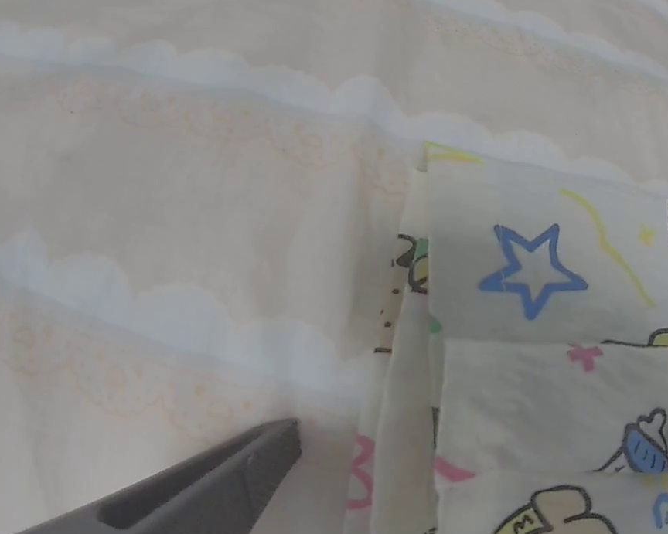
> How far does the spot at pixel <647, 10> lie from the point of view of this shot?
around 15.2 centimeters
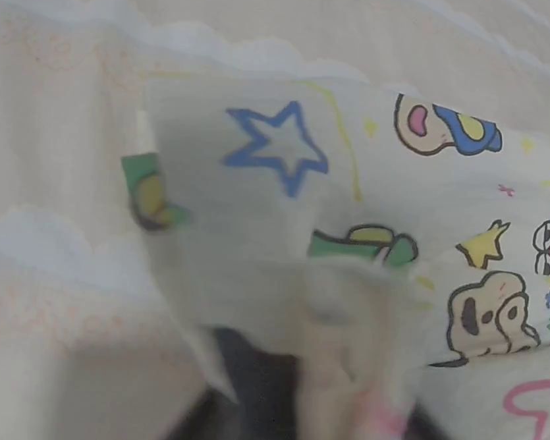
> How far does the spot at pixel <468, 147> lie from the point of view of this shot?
around 11.3 centimeters
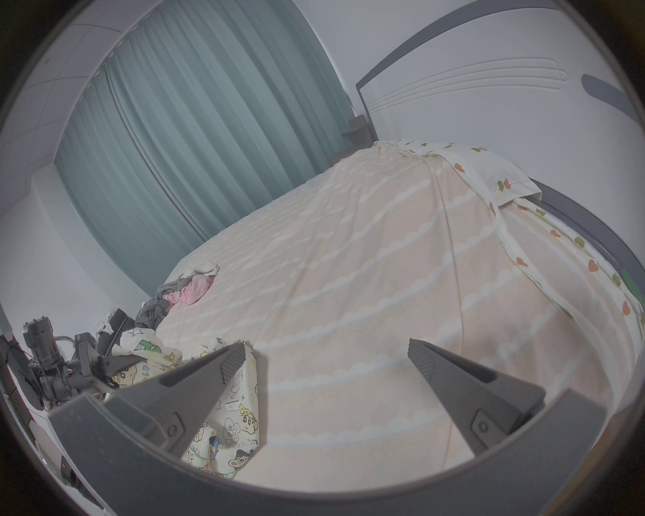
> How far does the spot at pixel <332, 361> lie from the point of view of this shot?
around 21.9 centimeters
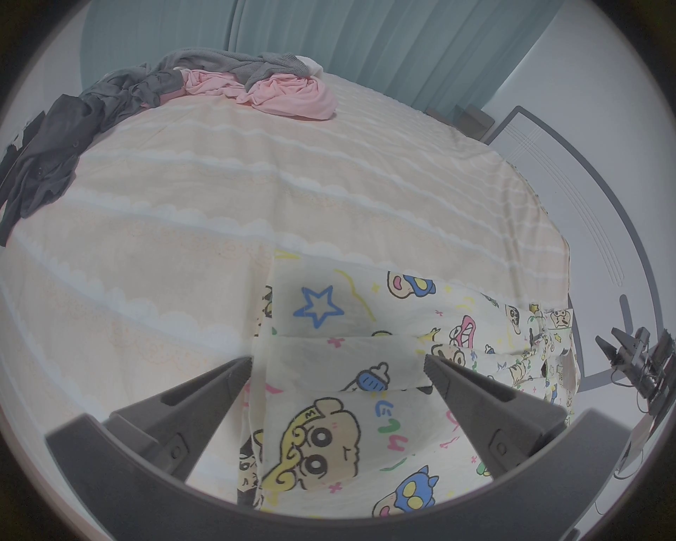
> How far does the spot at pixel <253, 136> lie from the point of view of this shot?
around 18.6 centimeters
